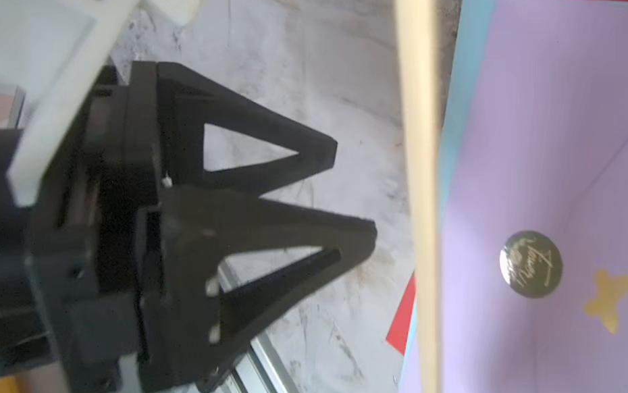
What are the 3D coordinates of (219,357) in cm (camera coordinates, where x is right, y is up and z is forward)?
(-2.8, -4.9, 16.4)

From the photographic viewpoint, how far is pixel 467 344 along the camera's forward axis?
23.4cm

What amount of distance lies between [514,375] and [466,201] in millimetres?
86

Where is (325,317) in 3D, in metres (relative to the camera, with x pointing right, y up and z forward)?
(0.011, -0.074, 0.309)

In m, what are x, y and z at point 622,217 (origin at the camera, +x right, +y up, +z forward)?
(0.133, -0.009, 0.171)

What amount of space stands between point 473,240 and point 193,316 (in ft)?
0.457

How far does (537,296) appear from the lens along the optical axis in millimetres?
203

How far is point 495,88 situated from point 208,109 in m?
0.130

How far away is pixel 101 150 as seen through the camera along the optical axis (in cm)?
15.7

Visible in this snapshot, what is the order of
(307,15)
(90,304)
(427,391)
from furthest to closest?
1. (307,15)
2. (90,304)
3. (427,391)

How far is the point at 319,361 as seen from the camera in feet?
1.039

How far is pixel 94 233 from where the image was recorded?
5.54 inches

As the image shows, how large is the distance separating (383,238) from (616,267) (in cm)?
12.9

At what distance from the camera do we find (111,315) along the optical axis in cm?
14.3

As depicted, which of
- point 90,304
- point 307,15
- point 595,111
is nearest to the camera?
point 90,304

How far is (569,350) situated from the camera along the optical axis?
7.65 inches

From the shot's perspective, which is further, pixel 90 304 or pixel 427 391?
pixel 90 304

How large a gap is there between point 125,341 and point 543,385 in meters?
0.179

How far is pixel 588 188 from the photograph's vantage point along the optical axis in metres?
0.181

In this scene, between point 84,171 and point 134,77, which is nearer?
point 84,171

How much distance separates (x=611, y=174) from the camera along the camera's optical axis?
0.173m

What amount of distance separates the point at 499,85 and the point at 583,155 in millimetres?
52
